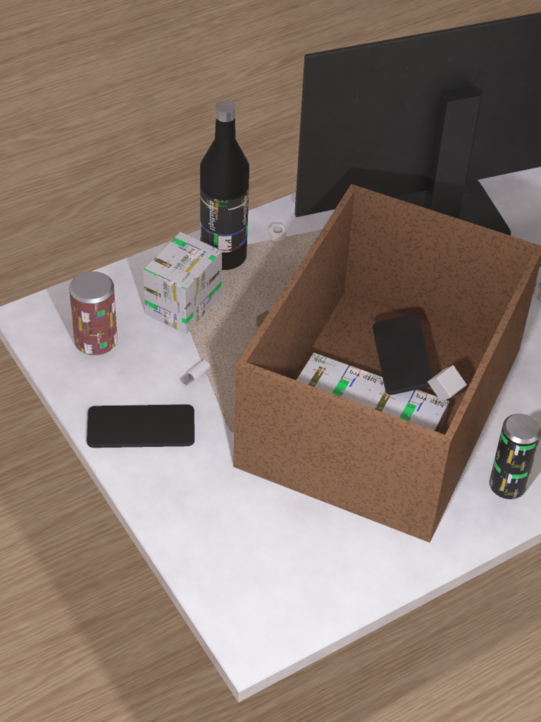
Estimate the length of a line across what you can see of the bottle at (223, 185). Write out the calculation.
Real size: about 7.5 cm
Edges: (200, 185), (249, 185)
Apparent size = 249 - 200 = 49 px
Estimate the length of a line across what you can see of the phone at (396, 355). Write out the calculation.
Real size: about 7.0 cm
Edges: (379, 359), (426, 349)
Apparent size = sqrt((426 - 379)^2 + (359 - 349)^2) = 48 px
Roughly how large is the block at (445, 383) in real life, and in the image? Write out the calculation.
Real size: about 4.2 cm
Edges: (435, 391), (459, 374)
Apparent size = sqrt((459 - 435)^2 + (391 - 374)^2) = 29 px
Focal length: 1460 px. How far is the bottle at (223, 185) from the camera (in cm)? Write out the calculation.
Distance from the camera = focal length * real size / apparent size = 1460 * 7.5 / 49 = 223.5 cm
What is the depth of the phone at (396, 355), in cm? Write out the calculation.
Distance from the camera = focal length * real size / apparent size = 1460 * 7.0 / 48 = 212.9 cm
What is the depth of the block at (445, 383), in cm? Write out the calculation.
Distance from the camera = focal length * real size / apparent size = 1460 * 4.2 / 29 = 211.4 cm
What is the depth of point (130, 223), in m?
3.329
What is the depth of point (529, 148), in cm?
238.8
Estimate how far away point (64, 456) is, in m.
2.878
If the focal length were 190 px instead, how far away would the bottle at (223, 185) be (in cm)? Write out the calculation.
Distance from the camera = focal length * real size / apparent size = 190 * 7.5 / 49 = 29.1 cm
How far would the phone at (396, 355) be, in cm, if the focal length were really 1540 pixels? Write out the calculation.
Distance from the camera = focal length * real size / apparent size = 1540 * 7.0 / 48 = 224.6 cm
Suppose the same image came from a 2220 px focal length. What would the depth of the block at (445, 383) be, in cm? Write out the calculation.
Distance from the camera = focal length * real size / apparent size = 2220 * 4.2 / 29 = 321.5 cm
